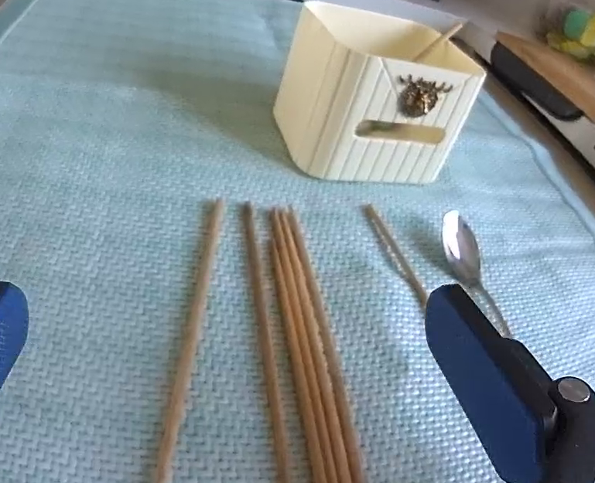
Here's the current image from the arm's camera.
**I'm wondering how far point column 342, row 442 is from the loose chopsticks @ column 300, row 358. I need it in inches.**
2.3 in

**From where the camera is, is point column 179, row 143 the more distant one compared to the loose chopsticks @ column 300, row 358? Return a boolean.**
true

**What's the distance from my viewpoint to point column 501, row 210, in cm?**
48.3 cm

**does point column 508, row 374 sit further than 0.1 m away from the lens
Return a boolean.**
false

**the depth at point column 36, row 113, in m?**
0.375 m

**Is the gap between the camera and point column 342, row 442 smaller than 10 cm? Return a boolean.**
false

